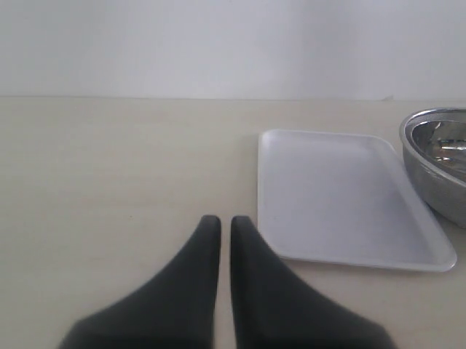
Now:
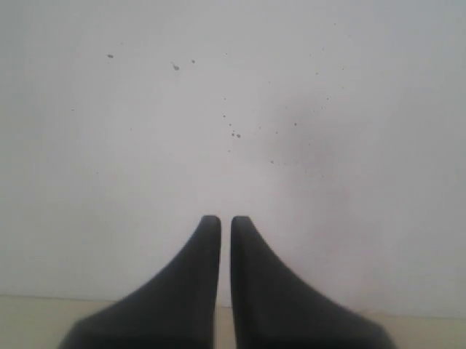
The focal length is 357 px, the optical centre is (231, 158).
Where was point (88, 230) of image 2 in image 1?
[103, 12]
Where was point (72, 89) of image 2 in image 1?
out of view
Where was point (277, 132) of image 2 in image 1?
out of view
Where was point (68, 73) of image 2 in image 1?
out of view
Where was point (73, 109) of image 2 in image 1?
out of view
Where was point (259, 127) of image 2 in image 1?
out of view
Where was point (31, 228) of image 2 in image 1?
[47, 12]
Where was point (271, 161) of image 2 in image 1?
out of view
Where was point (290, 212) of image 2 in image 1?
out of view
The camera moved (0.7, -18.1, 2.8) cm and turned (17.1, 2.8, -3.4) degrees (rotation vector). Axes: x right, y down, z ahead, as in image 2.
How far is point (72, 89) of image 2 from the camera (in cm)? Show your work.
Match in image 1: out of view, so can't triangulate
Depth: about 50.8 cm
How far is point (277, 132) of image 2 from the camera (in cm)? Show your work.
Match in image 1: out of view, so can't triangulate
Depth: about 54.8 cm
